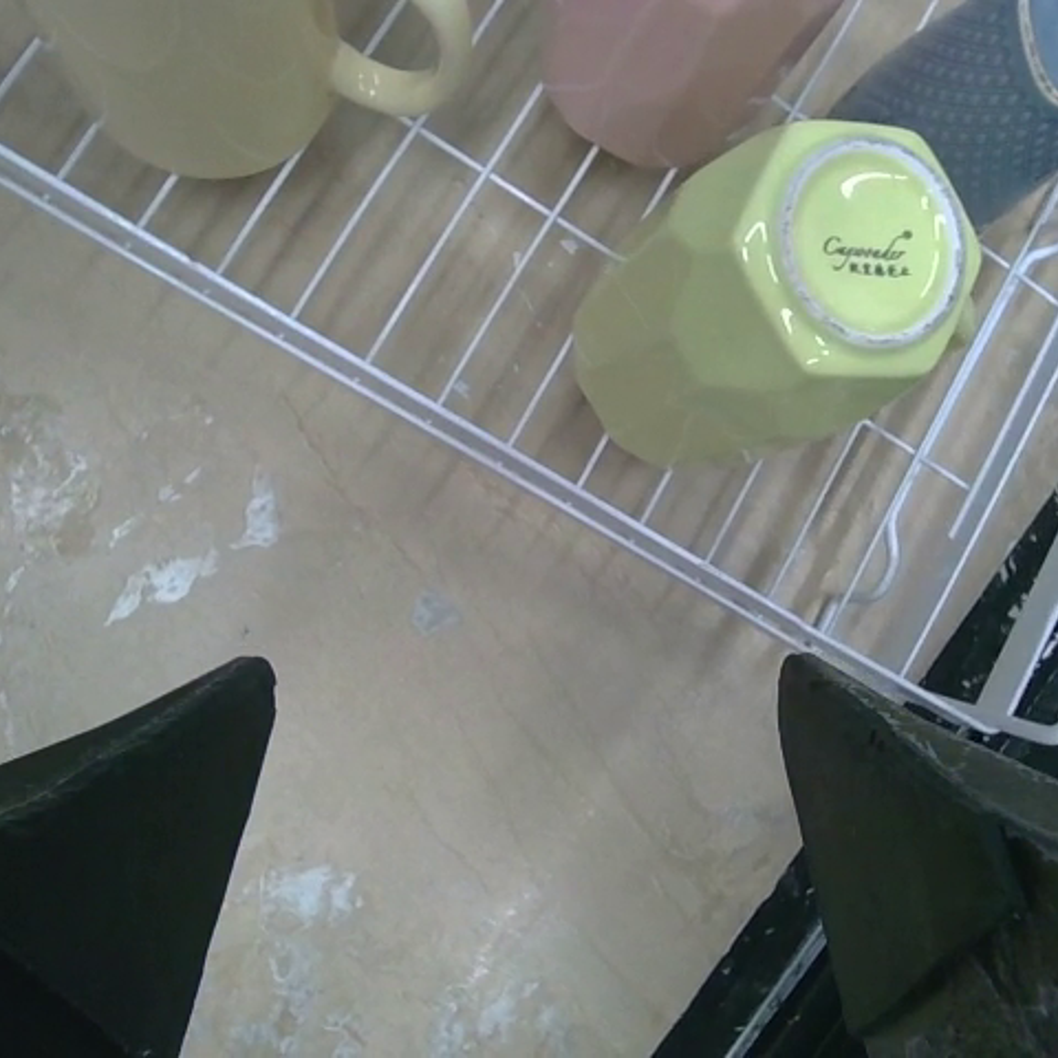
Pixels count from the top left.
> If this photo were printed and then turned round through a half circle, which side would the cream-yellow mug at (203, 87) be on, left or right?
A. right
B. left
A.
> In this photo, which edge of the lime green cup at (796, 285) faces toward the cream-yellow mug: right or left?
A. left
B. right
A.
> If the picture were reflected across its vertical centre line, is the lime green cup at (796, 285) then to the left or right of the grey-blue cup at (1008, 82)?
A. left
B. right
B.
